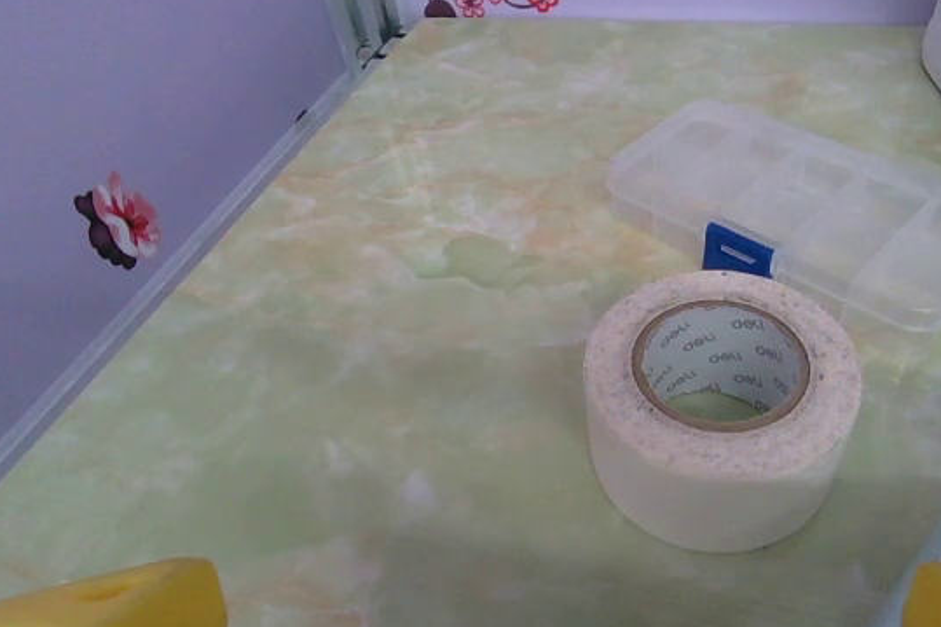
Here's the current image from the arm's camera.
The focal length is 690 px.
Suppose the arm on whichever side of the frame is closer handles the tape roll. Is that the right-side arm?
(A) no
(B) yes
(B) yes
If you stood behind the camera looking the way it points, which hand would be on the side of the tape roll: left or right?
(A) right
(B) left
(A) right
